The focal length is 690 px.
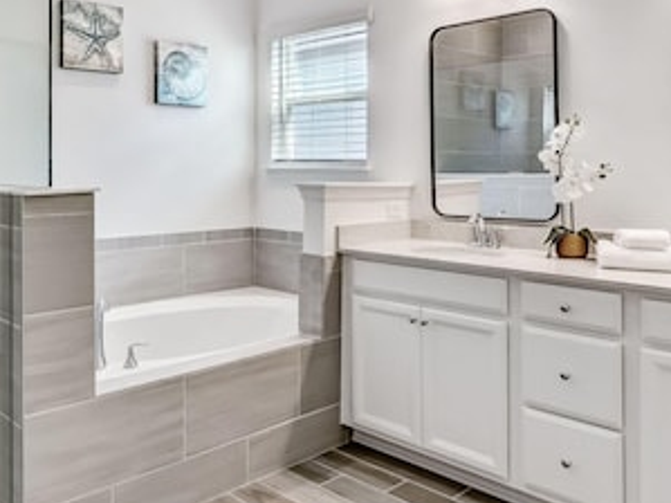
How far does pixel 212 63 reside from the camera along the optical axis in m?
3.79

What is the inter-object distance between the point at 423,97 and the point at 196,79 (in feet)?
4.06

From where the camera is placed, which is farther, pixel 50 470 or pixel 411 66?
pixel 411 66

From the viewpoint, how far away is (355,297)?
9.88 ft

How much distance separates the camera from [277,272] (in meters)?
3.99

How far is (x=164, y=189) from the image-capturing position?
3.61 m

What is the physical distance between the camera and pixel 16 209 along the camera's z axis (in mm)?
1947

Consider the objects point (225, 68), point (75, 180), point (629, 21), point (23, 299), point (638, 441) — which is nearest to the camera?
point (23, 299)

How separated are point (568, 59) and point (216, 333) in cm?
209

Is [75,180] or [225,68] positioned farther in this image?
[225,68]

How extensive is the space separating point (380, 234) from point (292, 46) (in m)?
1.35

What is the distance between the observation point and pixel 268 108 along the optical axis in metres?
4.00

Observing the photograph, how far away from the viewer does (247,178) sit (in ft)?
13.3

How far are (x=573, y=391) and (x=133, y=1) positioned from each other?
8.74 feet

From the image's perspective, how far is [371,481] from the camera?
2807 mm

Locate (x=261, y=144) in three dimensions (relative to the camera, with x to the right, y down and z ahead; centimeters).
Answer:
(-45, -64, 405)

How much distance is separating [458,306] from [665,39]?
1228mm

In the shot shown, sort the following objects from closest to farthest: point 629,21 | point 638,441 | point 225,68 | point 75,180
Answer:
point 638,441 < point 629,21 < point 75,180 < point 225,68

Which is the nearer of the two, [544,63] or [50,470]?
[50,470]

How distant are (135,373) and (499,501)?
4.57ft

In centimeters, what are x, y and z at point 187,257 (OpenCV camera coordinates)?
(-82, 3, 373)

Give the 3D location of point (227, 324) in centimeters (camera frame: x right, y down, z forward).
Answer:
(-58, 38, 362)

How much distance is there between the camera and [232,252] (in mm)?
3977
